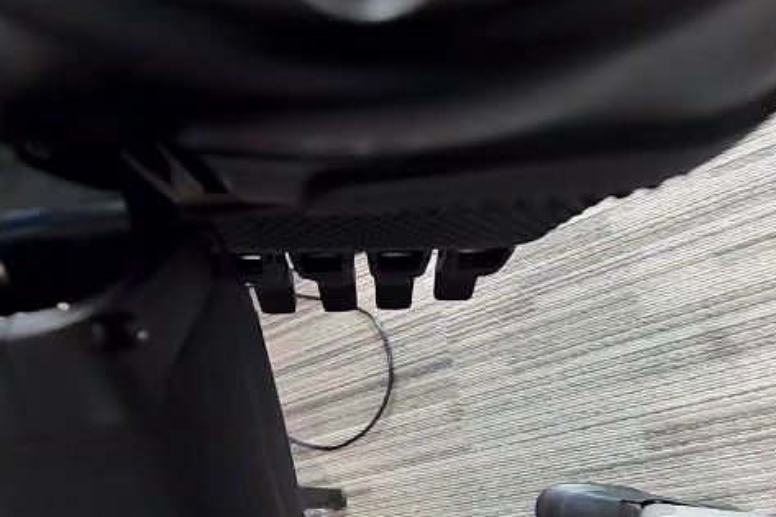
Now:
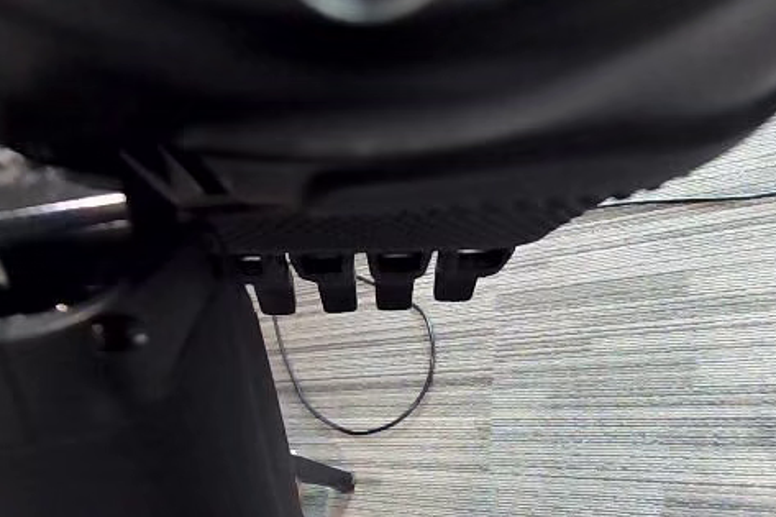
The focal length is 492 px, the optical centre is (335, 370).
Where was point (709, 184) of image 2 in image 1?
hidden
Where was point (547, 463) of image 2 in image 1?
[524, 428]
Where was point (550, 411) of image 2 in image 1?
[513, 377]
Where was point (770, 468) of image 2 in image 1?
[732, 377]
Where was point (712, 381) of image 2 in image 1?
[656, 309]
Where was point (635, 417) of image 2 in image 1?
[594, 361]
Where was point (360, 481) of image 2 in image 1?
[350, 494]
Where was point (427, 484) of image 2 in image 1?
[417, 480]
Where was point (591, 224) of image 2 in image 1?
hidden
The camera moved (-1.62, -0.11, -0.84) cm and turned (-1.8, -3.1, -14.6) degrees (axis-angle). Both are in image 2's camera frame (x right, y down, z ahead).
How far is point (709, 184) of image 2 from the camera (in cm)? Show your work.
In image 1: hidden, so can't triangulate
Estimated depth ≈ 57.7 cm
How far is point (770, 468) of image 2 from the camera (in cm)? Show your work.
In image 1: (732, 377)
Lens distortion: small
Without the rotation = (732, 377) rotated by (1.8, 3.1, 14.6) degrees = (763, 469)
Shift in x = 763 - 770 = -7 px, too small to triangulate
Estimated depth ≈ 47.6 cm
